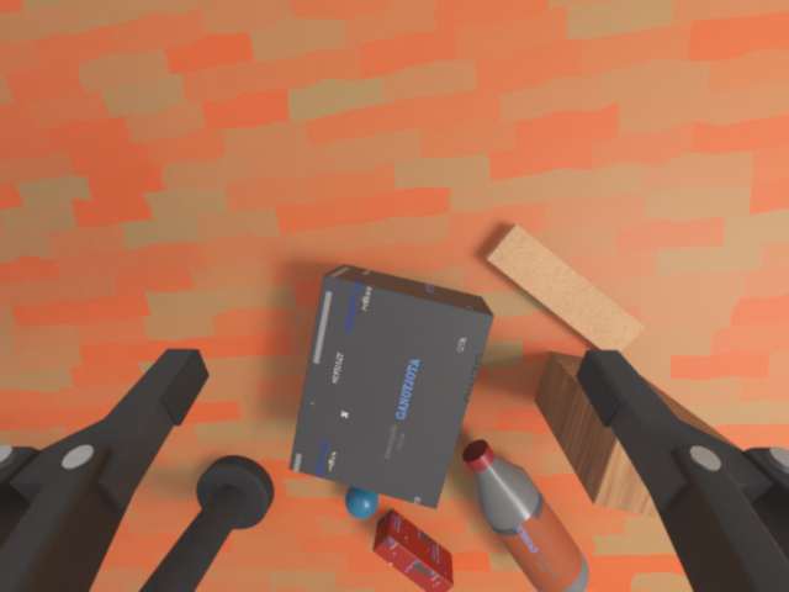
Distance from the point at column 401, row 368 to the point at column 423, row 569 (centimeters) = 25
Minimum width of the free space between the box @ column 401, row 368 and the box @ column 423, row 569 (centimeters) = 8
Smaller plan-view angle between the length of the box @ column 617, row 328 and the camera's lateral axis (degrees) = 37
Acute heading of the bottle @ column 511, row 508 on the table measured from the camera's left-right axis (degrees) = 56
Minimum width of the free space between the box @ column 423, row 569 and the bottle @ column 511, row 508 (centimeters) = 7
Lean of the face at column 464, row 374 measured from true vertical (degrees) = 90
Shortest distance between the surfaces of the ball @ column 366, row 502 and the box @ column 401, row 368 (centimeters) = 4
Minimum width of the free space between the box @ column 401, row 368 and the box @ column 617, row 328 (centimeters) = 3
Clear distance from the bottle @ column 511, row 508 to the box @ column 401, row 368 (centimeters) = 2
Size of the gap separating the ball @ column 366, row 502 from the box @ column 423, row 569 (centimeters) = 2
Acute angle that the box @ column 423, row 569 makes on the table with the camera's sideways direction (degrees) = 39
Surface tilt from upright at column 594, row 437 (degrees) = 0
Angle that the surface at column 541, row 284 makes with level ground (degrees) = 0
